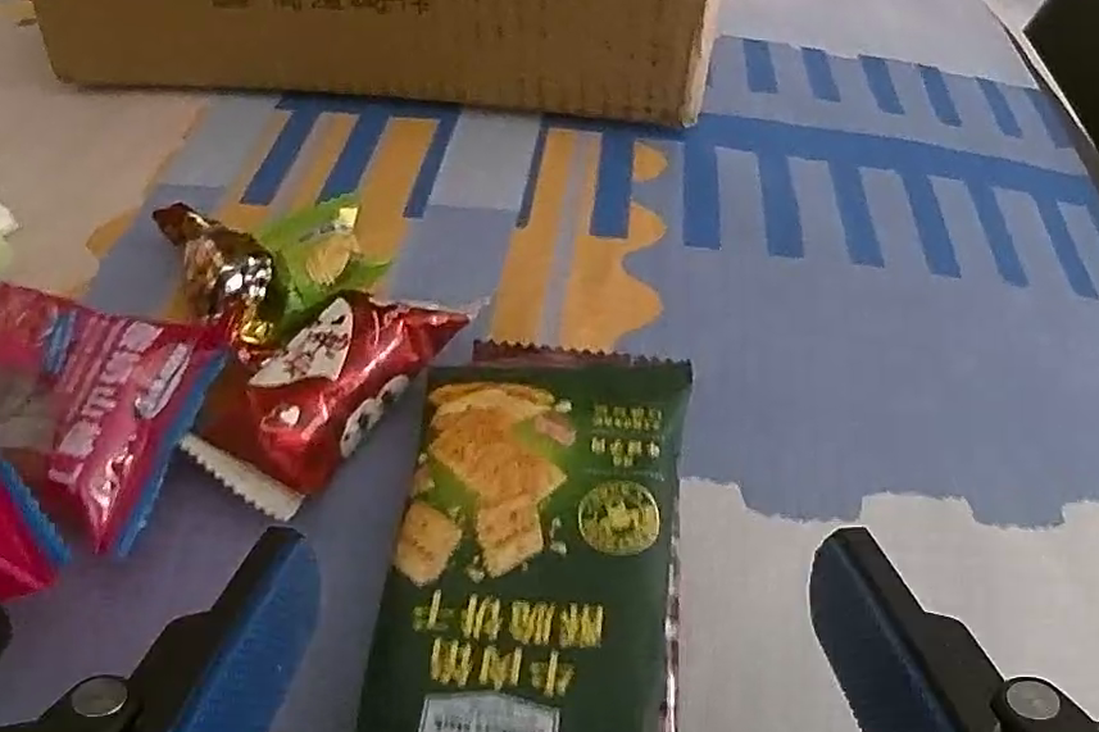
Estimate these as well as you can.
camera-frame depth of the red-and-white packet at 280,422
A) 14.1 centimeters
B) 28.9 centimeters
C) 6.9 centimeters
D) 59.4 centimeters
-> A
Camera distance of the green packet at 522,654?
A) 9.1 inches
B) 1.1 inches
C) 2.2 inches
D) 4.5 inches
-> D
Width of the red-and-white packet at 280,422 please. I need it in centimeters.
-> 2.5 centimeters
